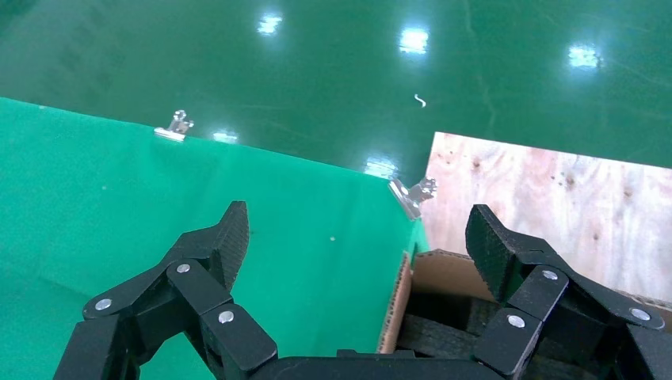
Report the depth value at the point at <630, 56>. 581 mm
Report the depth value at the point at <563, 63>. 606 mm
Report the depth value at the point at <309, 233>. 604 mm
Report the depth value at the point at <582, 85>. 584 mm
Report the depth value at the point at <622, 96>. 563 mm
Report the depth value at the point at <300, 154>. 668 mm
